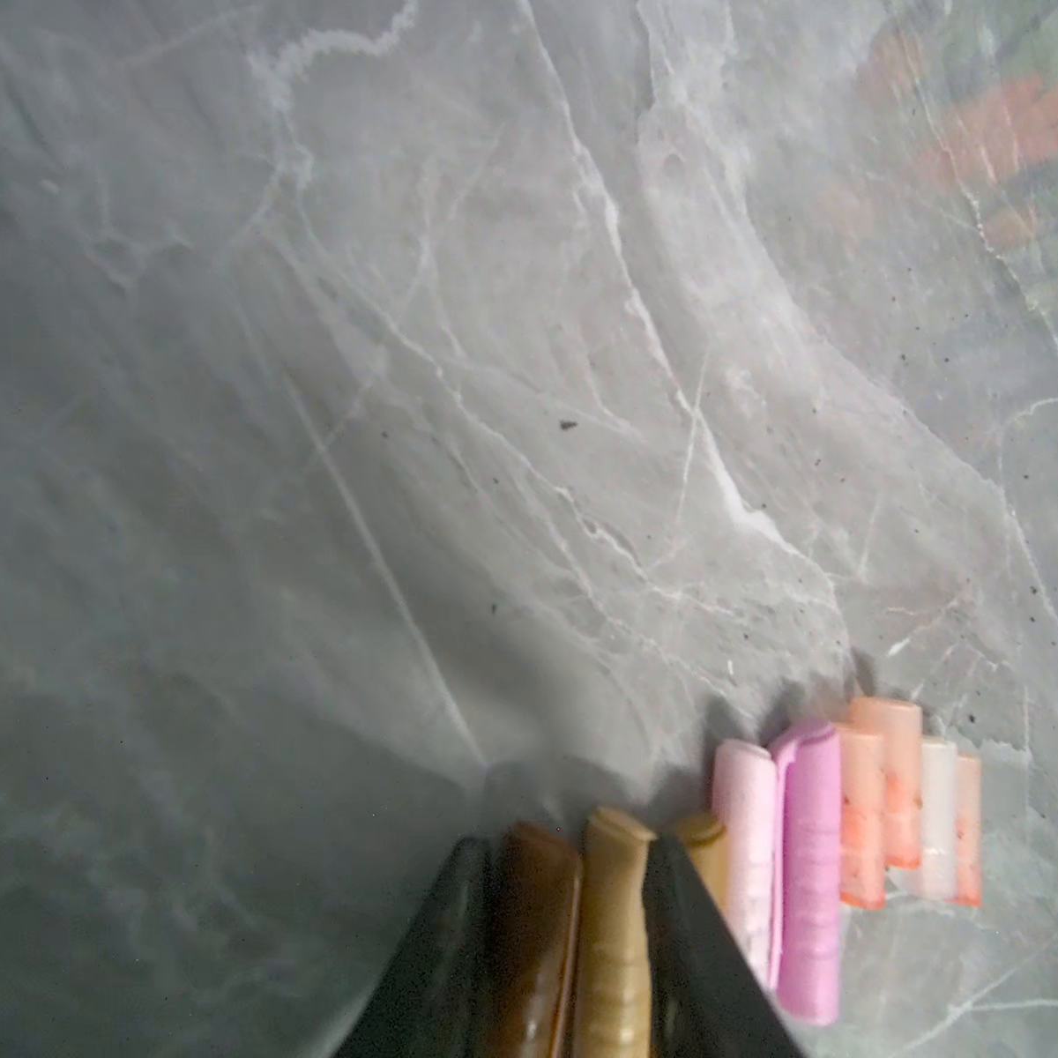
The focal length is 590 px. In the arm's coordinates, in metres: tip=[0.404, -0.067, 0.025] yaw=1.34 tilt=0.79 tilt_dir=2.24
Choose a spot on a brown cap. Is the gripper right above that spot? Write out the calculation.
Brown cap: pixel (538, 915)
Going straight down, the gripper lands at: (566, 878)
Offset right in the picture ≈ -0.005 m
Offset up in the picture ≈ -0.004 m
Picture right, in the arm's axes = (cos(yaw), sin(yaw)) = (cos(1.34), sin(1.34)) = (0.229, 0.973)
Picture up, in the arm's axes = (-sin(yaw), cos(yaw)) = (-0.973, 0.229)
Move = offset right × picture right + offset up × picture up = -0.005 × (0.229, 0.973) + (-0.004) × (-0.973, 0.229) = (0.003, -0.006) m
Target = tip + move = (0.404, -0.067) + (0.003, -0.006) = (0.407, -0.073) m
Distance to move = √(0.003² + (-0.006)²) = 0.007 m
Lined up (within 0.02 m)? 0.007 < 0.02, so yes
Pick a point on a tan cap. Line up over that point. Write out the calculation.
Tan cap: pixel (615, 915)
Going straight down, the gripper lands at: (566, 878)
Offset right in the picture ≈ -0.005 m (measured parallel to the ground, though from here the point appears right of the landing spot)
Offset up in the picture ≈ 0.004 m
Picture right, in the arm's axes = (cos(yaw), sin(yaw)) = (cos(1.34), sin(1.34)) = (0.229, 0.973)
Picture up, in the arm's axes = (-sin(yaw), cos(yaw)) = (-0.973, 0.229)
Move = offset right × picture right + offset up × picture up = -0.005 × (0.229, 0.973) + 0.004 × (-0.973, 0.229) = (-0.005, -0.004) m
Target = tip + move = (0.404, -0.067) + (-0.005, -0.004) = (0.399, -0.071) m
Distance to move = √((-0.005)² + (-0.004)²) = 0.006 m
Lined up to begin with (within 0.02 m)? 0.006 < 0.02, so yes
